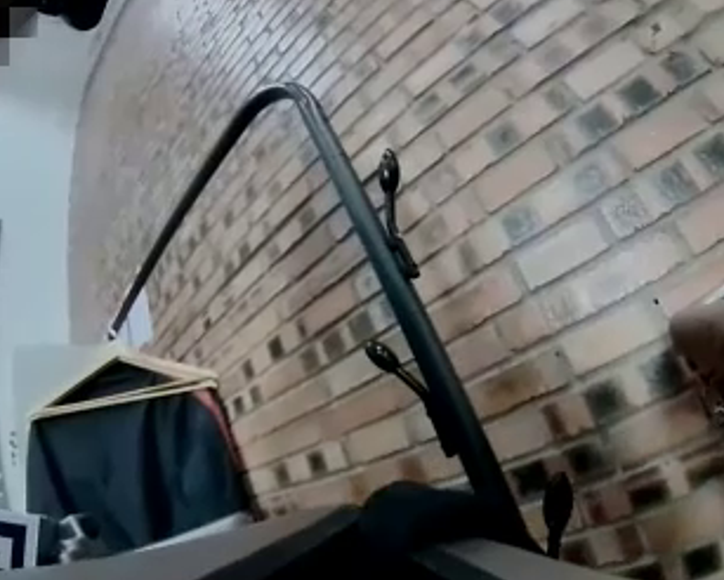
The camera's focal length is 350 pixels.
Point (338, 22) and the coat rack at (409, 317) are 78 centimeters apart.
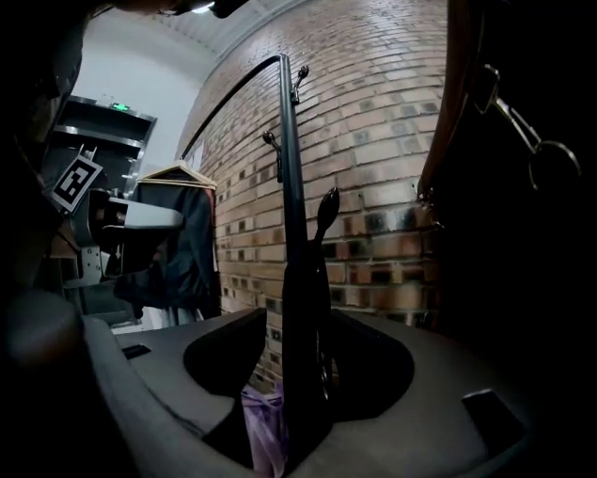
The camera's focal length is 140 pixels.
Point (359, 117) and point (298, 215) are 43 centimeters apart.
